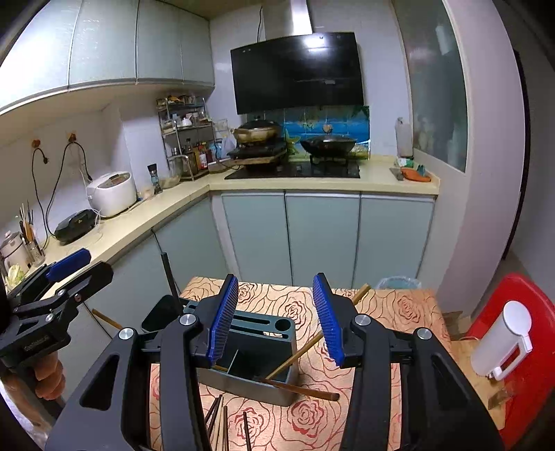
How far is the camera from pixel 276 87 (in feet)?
3.82

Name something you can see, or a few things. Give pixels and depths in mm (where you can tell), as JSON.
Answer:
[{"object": "table", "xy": [399, 305], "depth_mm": 404}, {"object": "brown chopstick", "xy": [301, 389]}, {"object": "black chopstick", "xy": [170, 280]}, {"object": "red stool", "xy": [534, 312]}, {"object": "dark grey utensil holder", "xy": [243, 381], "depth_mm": 214}, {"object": "pale wooden chopstick", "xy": [305, 346], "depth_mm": 214}]

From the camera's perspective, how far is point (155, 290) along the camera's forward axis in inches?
31.87

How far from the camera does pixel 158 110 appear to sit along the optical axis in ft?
3.56

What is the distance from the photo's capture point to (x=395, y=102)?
1059mm

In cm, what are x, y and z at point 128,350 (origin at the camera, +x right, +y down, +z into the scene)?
(-5.3, 4.4, 5.4)

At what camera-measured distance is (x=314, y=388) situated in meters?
0.28

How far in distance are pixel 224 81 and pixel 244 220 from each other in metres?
1.11

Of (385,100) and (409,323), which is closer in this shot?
(409,323)

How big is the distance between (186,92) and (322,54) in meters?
0.95

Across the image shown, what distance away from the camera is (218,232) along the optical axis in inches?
50.70

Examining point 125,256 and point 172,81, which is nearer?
point 125,256

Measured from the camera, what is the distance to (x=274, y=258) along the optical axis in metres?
1.25

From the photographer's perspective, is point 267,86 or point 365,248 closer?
point 365,248

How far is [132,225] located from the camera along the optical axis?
0.73 metres

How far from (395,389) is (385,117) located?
4.717 feet

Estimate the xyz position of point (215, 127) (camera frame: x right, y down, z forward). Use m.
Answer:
(-0.478, -0.799, 1.520)

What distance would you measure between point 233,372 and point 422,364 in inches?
10.42
